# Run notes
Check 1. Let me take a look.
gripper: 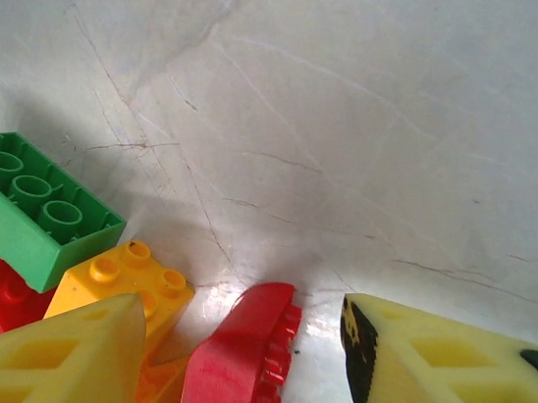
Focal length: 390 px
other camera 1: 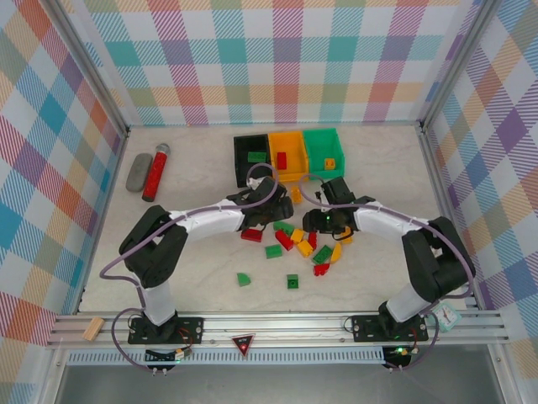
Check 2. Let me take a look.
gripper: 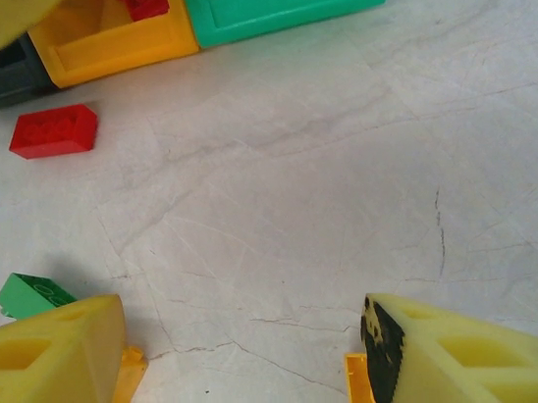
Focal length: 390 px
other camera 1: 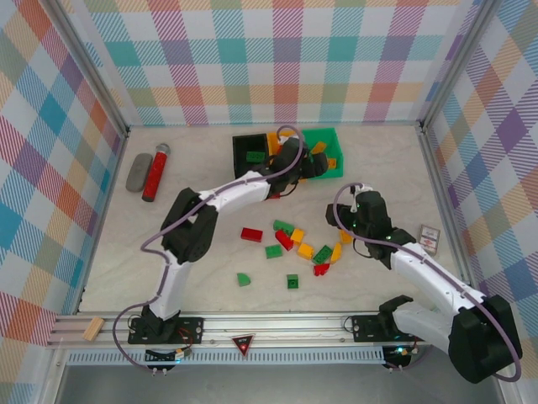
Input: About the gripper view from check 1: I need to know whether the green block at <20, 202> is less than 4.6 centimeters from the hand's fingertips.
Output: nope
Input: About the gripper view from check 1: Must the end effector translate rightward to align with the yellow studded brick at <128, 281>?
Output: nope
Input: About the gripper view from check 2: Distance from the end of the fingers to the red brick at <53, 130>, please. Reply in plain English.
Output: Measured from the fingertips, the red brick at <53, 130> is 25.2 centimeters away.
